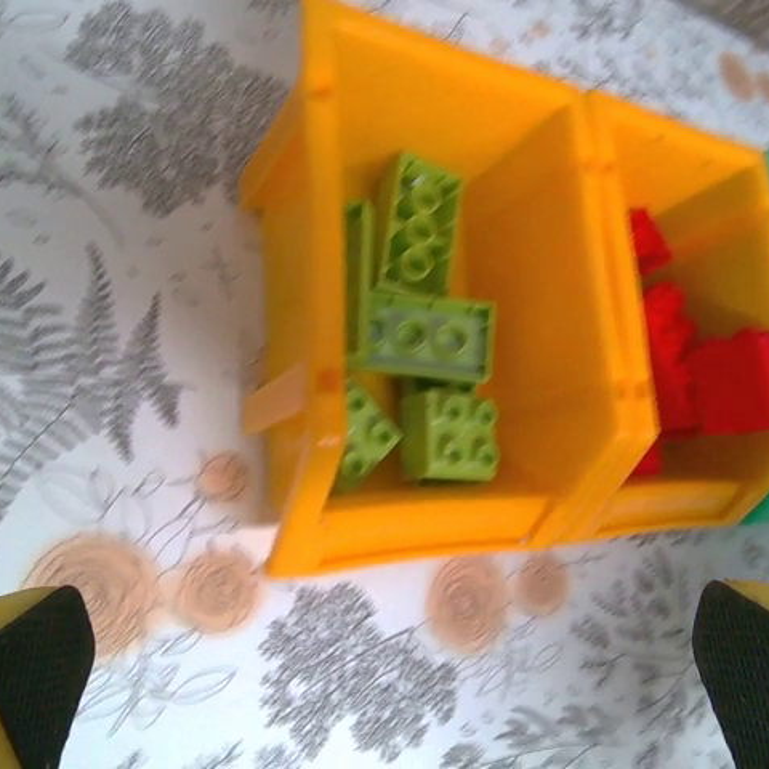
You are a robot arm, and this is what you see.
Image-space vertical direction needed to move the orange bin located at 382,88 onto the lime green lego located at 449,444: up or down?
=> Down.
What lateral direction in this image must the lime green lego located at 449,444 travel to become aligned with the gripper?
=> Left.
